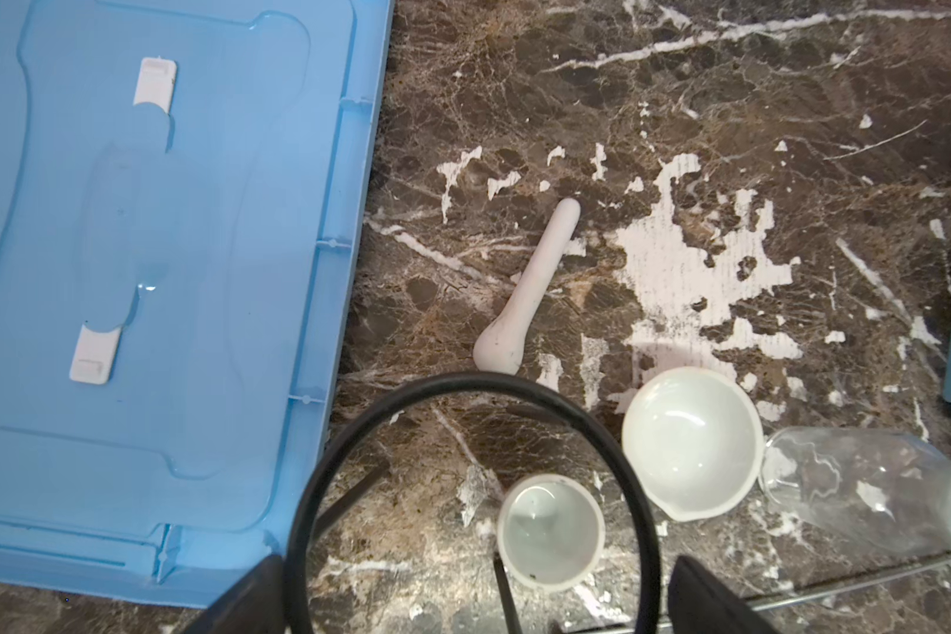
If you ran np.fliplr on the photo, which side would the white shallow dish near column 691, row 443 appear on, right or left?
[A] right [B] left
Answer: [B] left
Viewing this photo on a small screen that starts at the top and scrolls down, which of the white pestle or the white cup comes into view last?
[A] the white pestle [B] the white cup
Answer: [B] the white cup
